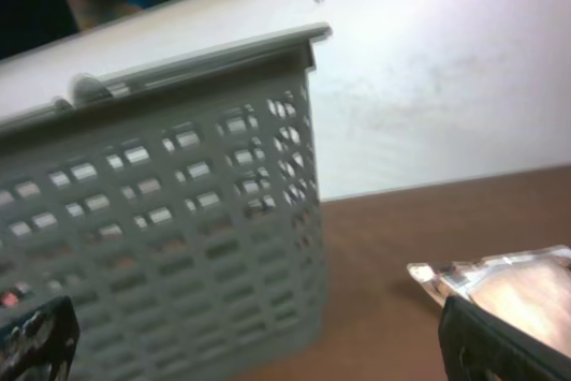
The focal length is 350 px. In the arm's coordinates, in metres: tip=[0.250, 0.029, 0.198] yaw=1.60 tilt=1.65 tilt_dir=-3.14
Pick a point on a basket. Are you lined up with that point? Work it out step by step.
Basket: at (136, 219)
Spot straight below the gripper: below the image
Error right in the image ≈ -0.089 m
Error up in the image ≈ 0.132 m
Image right, in the arm's axes = (cos(yaw), sin(yaw)) = (cos(1.60), sin(1.60)) = (-0.029, 1.000)
Image up, in the arm's axes = (-sin(yaw), cos(yaw)) = (-1.000, -0.029)
Move = error right × image right + error up × image up = -0.089 × (-0.029, 1.000) + 0.132 × (-1.000, -0.029) = (-0.129, -0.093) m
Goal = tip + move = (0.250, 0.029) + (-0.129, -0.093) = (0.121, -0.064) m
Length of the move = √((-0.129)² + (-0.093)²) = 0.159 m
Lined up (within 0.02 m)? 0.159 ≥ 0.02, so no
